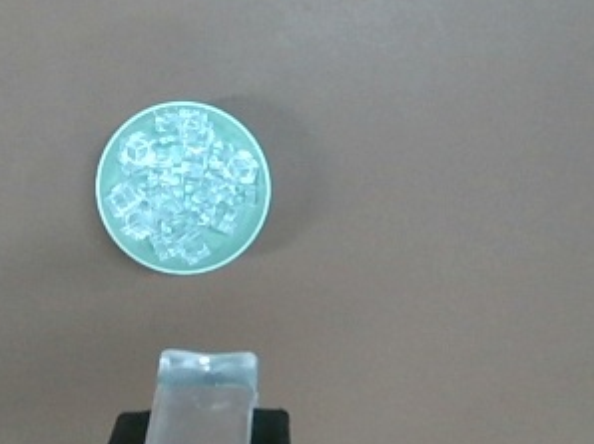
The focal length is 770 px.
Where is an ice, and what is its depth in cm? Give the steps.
Pixel: (204, 393)
Edges: (152, 417), (249, 427)
Size in pixels = sqrt((249 - 152)^2 + (427 - 417)^2) = 98 px
Actual size: about 1.9 cm
Distance = focal length * actual size / size in pixels = 770 * 1.9 / 98 = 14.9 cm
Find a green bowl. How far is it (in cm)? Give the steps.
Pixel: (228, 247)
Edges: (96, 188), (270, 188)
Size in pixels = 270 - 96 = 174 px
Actual size: about 13.5 cm
Distance = focal length * actual size / size in pixels = 770 * 13.5 / 174 = 59.7 cm
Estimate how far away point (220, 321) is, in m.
0.66
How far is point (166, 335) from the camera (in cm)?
65.9
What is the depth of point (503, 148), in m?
0.64
